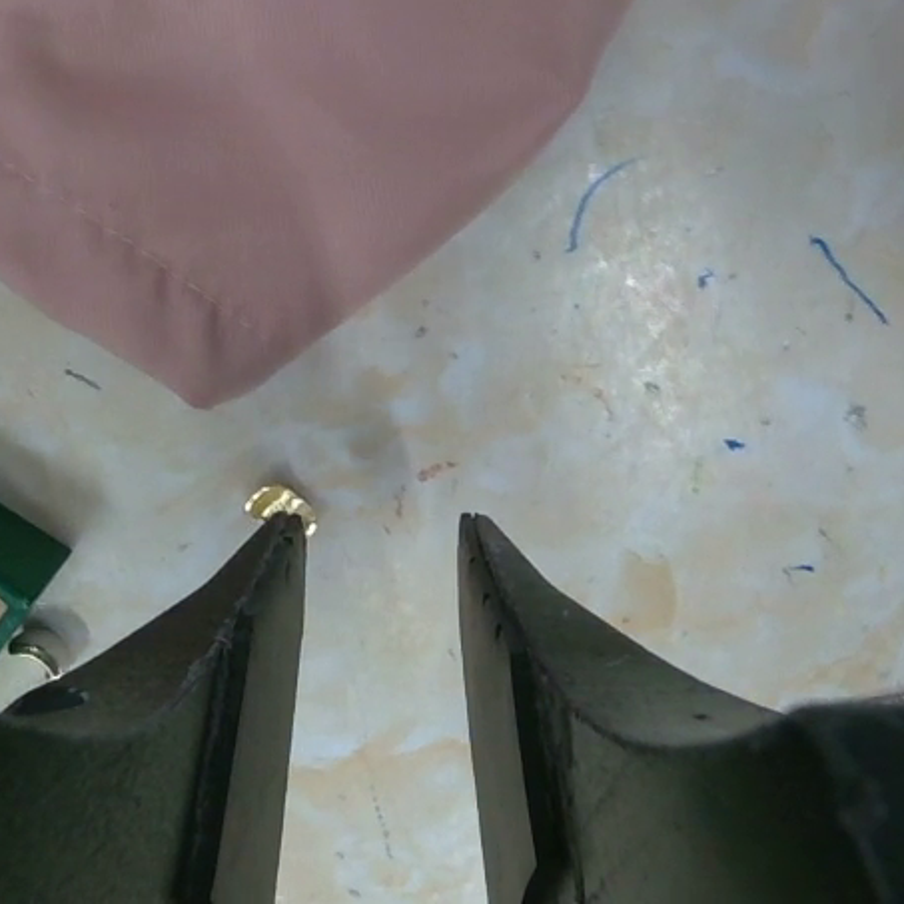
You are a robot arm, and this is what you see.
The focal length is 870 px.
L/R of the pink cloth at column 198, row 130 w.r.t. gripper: left
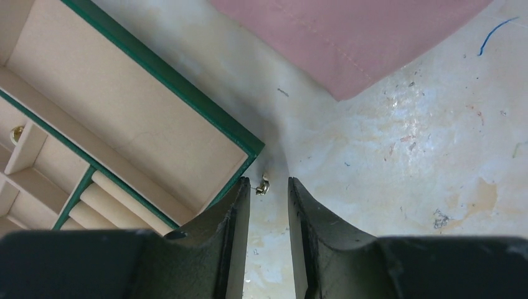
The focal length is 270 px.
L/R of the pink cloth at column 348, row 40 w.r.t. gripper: right
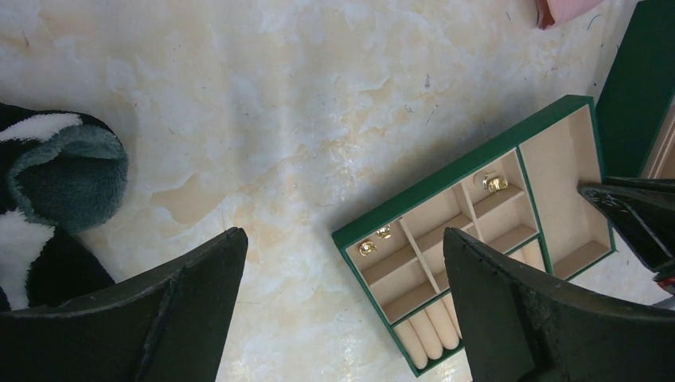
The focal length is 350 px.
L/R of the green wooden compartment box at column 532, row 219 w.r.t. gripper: right
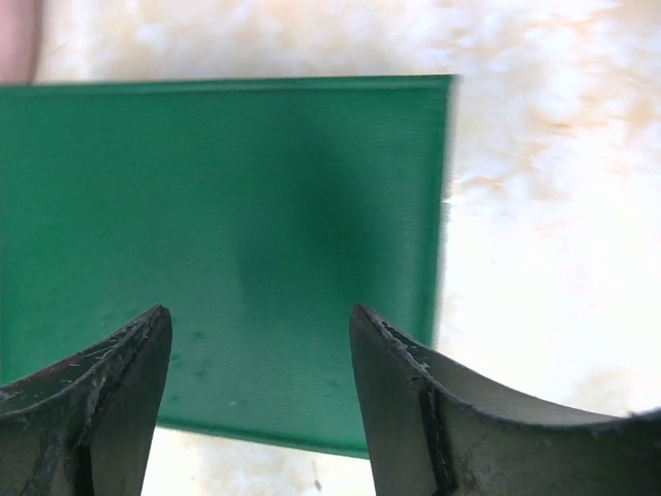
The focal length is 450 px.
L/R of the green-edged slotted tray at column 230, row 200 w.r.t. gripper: left
